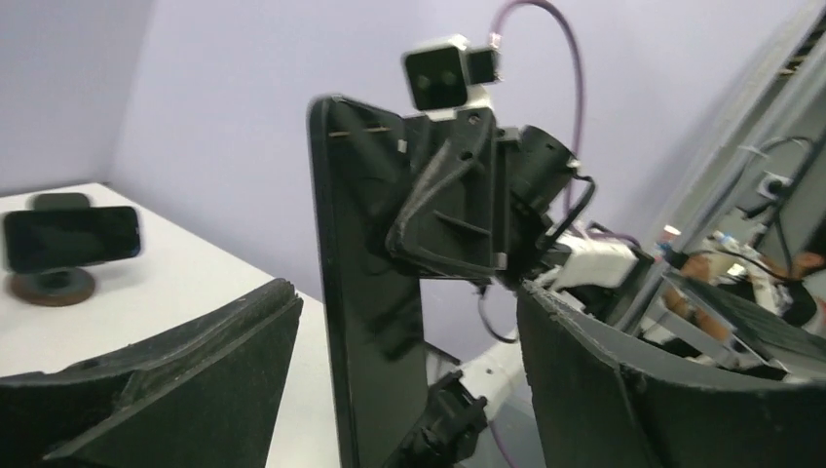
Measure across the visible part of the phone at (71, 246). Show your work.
Physical size ≈ 7.3 cm
Edge pixels: (70, 209), (73, 267)
Apparent size = √((73 − 70)² + (267 − 209)²) = 58 px
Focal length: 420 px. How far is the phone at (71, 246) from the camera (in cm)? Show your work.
Depth = focal length × physical size / apparent size = 420 × 7.3 / 58 = 52.9 cm
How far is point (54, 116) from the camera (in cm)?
70.2
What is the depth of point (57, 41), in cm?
64.7
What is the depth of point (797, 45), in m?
0.69
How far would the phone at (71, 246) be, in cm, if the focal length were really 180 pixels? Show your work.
Depth = focal length × physical size / apparent size = 180 × 7.3 / 58 = 22.7 cm
